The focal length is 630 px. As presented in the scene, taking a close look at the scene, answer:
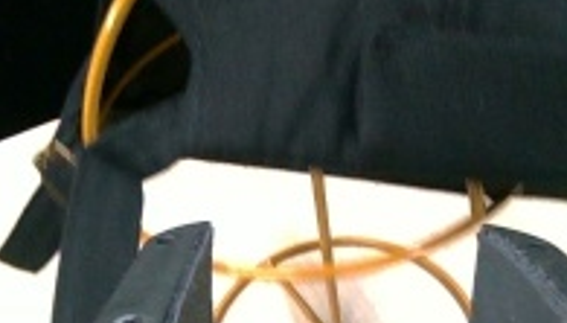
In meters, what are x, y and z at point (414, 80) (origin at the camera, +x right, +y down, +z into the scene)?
(0.029, -0.018, 0.145)

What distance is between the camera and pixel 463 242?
39.3cm

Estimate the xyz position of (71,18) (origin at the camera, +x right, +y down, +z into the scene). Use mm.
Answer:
(-381, -254, 1163)

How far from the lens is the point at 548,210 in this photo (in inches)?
15.80

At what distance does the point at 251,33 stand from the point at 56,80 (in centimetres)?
115.8

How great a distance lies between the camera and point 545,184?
0.15 m

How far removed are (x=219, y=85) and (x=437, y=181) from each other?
5.7 cm

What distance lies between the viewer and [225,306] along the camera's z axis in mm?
383

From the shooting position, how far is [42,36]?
3.800 ft

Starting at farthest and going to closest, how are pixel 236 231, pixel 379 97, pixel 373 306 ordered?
1. pixel 236 231
2. pixel 373 306
3. pixel 379 97

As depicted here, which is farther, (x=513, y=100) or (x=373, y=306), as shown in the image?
(x=373, y=306)

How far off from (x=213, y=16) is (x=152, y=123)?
3.2 cm

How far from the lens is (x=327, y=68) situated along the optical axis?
14.8 centimetres

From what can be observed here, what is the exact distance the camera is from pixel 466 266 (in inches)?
14.97

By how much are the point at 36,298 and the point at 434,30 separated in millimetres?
352

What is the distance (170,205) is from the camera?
1.497 ft

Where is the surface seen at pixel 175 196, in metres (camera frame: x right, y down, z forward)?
(-0.078, 0.026, 0.462)

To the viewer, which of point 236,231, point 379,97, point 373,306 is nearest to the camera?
point 379,97

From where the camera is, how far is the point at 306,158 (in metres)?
0.15

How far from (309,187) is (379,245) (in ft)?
0.24

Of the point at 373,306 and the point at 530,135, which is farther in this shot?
the point at 373,306

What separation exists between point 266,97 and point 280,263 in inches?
10.49
